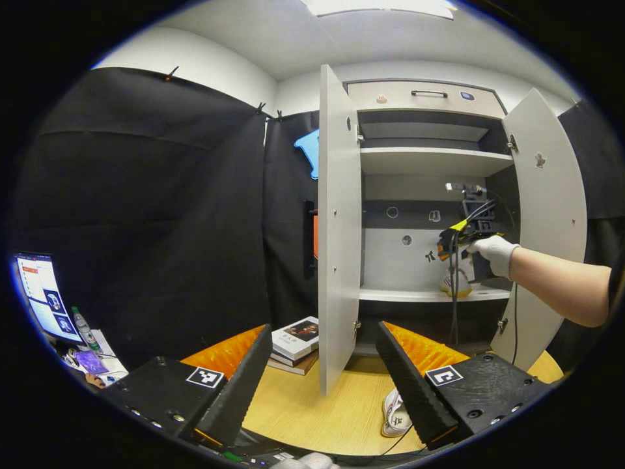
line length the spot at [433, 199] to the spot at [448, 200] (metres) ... 0.060
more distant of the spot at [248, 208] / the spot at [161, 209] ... spot at [248, 208]
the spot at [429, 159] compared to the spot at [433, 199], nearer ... spot at [429, 159]
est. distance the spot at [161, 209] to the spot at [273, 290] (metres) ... 0.736
